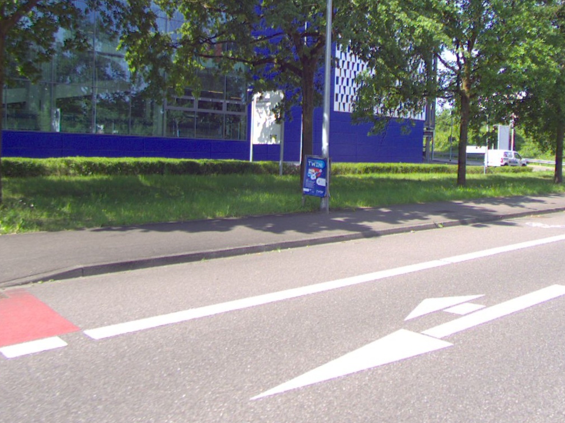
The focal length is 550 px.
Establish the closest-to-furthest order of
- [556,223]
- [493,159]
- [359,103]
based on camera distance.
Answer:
[556,223], [359,103], [493,159]

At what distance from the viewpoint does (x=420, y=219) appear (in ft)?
40.5

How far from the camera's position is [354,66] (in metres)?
51.5

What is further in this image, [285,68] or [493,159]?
[493,159]

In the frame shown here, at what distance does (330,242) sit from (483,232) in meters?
3.56

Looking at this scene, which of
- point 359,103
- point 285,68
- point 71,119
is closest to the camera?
point 285,68

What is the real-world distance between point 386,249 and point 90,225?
5.06 meters

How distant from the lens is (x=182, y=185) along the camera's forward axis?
19.0 metres

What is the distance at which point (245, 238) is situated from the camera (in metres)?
9.19

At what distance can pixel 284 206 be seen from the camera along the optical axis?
42.1 ft

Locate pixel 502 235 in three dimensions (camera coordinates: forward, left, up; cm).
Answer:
(1116, -429, -42)

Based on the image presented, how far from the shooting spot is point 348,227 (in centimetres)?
1095

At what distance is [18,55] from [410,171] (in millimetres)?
24071

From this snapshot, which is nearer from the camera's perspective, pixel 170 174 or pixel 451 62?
pixel 170 174

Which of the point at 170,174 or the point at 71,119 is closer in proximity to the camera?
the point at 170,174

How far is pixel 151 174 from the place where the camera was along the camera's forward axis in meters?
21.8

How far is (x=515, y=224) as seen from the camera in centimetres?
1305

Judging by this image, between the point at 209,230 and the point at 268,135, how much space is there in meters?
17.2

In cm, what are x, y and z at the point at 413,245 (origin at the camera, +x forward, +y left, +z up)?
(965, -222, -54)

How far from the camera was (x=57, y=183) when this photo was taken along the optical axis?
56.1 feet

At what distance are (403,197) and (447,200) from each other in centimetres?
149

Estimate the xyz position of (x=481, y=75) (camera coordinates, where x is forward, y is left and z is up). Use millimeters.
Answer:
(25008, -8980, 5939)

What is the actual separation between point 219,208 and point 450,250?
198 inches
